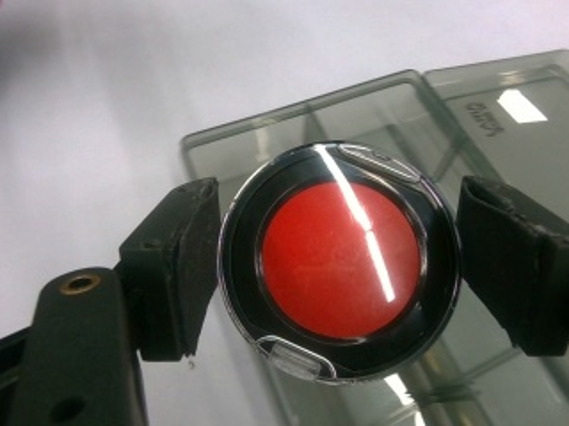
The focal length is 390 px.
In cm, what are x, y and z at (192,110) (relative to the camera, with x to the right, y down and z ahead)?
(-5.7, -6.4, 24.6)

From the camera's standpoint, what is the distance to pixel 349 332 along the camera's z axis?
82 mm

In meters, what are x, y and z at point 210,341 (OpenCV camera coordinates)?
(-0.033, 0.059, 0.180)

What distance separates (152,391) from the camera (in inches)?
6.71

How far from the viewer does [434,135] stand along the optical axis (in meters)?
0.227

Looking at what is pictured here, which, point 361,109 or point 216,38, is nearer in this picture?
point 361,109

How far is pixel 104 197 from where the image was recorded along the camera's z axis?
0.217 m

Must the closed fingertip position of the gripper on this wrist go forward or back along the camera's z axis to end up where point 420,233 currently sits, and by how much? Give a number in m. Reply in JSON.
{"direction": "back", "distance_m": 0.024}

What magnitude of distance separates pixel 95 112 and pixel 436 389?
0.805ft

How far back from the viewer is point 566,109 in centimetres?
24.3

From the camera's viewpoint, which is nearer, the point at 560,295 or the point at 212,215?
the point at 560,295

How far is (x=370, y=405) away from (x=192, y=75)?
222 mm

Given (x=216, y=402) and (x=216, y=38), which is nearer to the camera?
(x=216, y=402)

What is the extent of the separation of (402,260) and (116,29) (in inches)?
11.21

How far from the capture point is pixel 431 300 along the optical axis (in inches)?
3.27

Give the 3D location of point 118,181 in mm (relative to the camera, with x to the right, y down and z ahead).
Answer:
(-92, -17, 222)

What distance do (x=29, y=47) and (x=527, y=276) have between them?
1.075 feet

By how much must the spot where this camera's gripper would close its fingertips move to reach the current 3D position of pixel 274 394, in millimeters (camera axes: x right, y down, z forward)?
(-21, 73, 57)

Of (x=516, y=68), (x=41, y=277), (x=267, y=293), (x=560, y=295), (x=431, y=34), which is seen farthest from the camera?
(x=431, y=34)

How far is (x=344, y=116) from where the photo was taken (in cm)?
24.3

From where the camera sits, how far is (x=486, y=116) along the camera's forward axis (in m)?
0.240

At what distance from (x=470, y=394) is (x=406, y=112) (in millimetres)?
166

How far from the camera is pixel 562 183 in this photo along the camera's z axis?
216mm

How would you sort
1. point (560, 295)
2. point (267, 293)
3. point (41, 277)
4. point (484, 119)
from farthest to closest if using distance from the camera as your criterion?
point (484, 119) > point (41, 277) > point (267, 293) > point (560, 295)

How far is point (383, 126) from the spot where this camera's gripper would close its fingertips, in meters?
0.148

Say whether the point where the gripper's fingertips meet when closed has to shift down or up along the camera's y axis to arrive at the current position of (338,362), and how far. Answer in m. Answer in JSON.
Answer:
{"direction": "down", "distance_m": 0.025}

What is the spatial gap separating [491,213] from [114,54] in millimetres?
274
